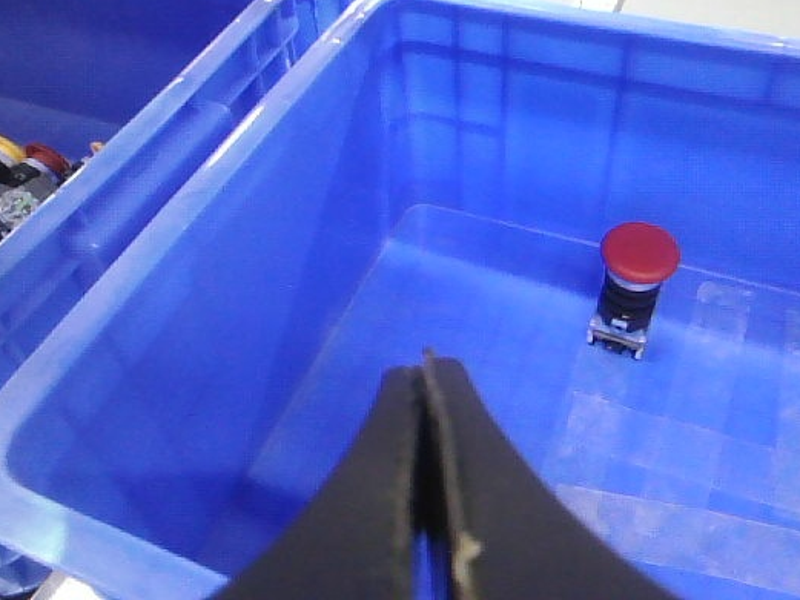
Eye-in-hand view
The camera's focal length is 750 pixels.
the red button @ column 641, row 253 width estimate (m): 0.038
the red button @ column 641, row 253 depth from viewpoint (m): 0.383
